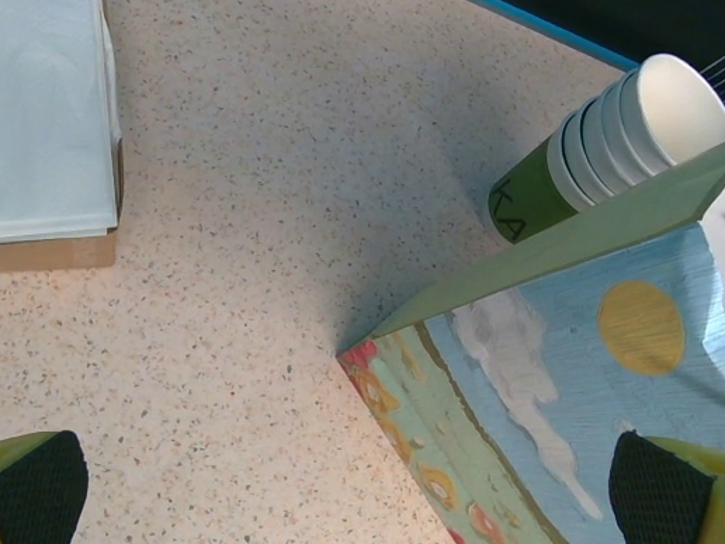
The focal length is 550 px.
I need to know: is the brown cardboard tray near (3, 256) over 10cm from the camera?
Yes.
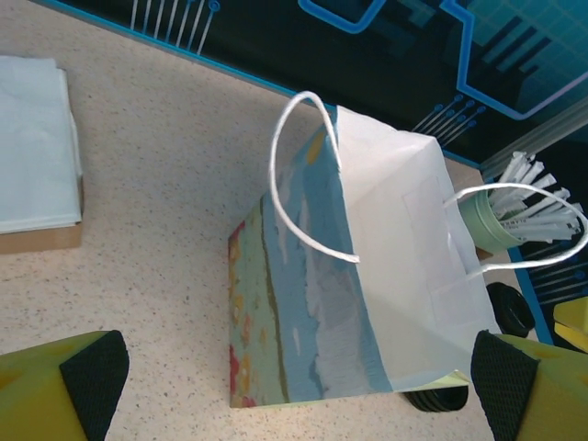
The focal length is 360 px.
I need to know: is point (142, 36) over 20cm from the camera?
Yes.
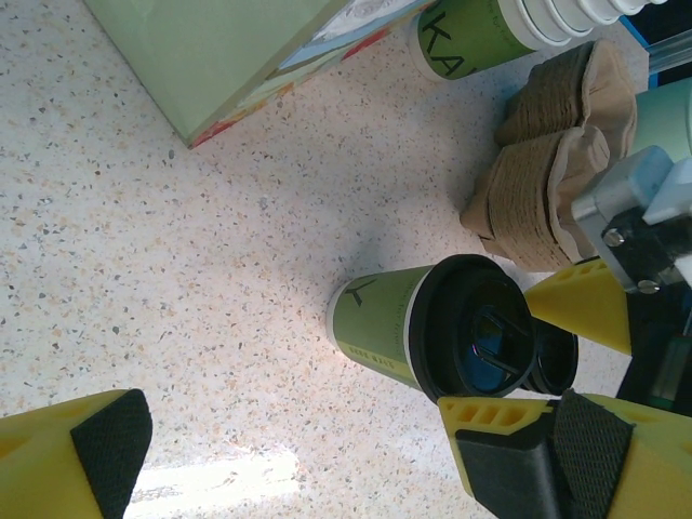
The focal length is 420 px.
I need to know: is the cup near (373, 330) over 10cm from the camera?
Yes.
